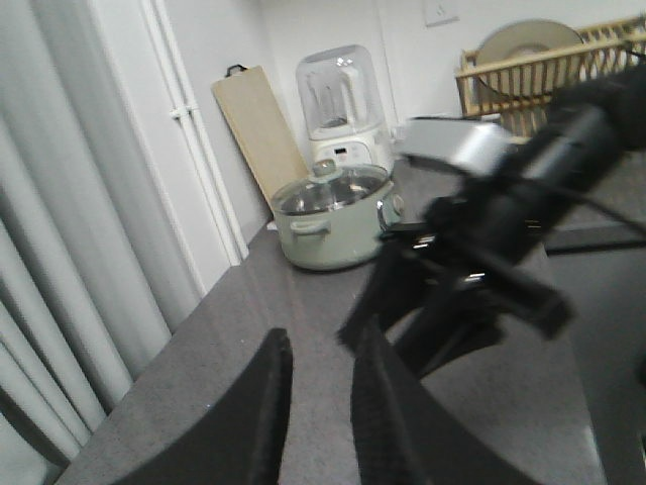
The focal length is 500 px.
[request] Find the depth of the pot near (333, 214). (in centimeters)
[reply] 87.1 centimeters, roughly.
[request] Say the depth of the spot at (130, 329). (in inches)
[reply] Estimated at 32.5 inches.
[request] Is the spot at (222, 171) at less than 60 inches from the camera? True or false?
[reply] true
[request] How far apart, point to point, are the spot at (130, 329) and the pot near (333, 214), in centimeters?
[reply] Approximately 38.8 centimeters.
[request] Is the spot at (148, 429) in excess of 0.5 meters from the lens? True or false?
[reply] true
